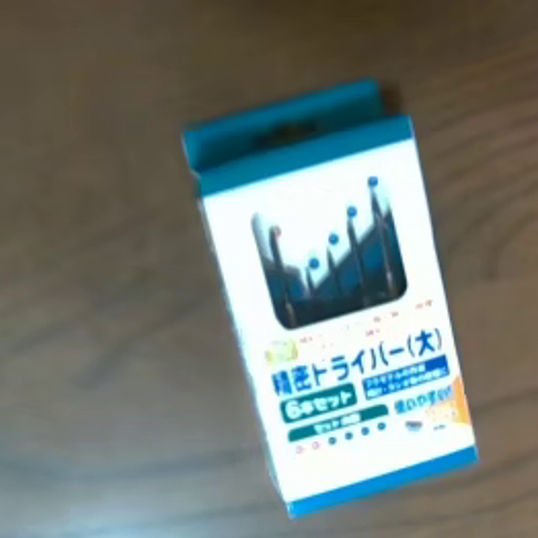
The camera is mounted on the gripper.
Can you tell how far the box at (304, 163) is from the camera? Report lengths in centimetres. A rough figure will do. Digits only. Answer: 23
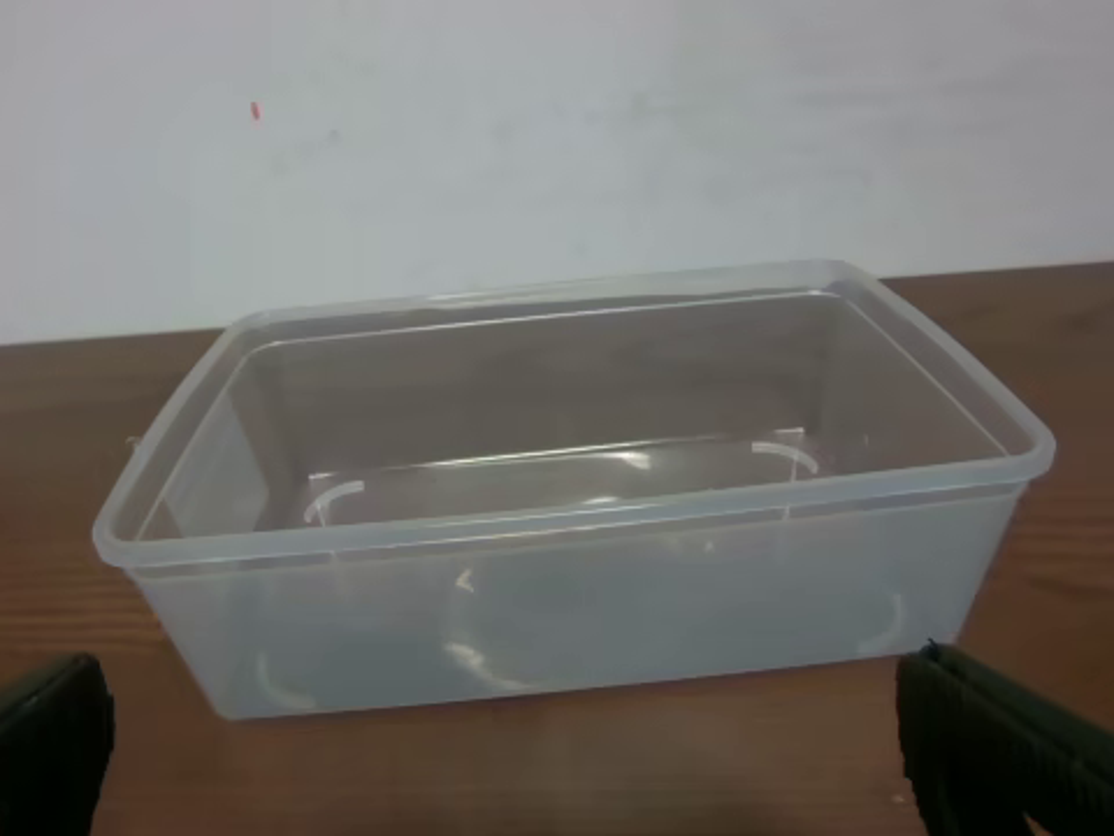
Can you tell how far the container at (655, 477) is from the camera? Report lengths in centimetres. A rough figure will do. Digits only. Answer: 41
